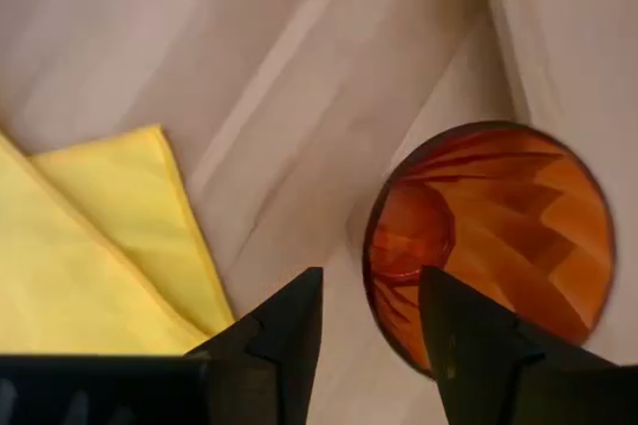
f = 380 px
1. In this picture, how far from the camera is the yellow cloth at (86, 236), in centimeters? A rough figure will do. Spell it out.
twenty centimetres
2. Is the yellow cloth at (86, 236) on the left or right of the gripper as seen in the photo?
left
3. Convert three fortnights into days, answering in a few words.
42 days
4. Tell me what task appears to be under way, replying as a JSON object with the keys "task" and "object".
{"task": "grasping or releasing a cup by its rim", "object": "amber see-through cup"}
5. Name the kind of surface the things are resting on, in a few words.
A pale, wood-look surface
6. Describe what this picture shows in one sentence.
Seen from above, a dark two-fingered gripper is positioned at an amber, see-through glass or cup, with a folded yellow cloth lying to the left on a pale wood-look surface.
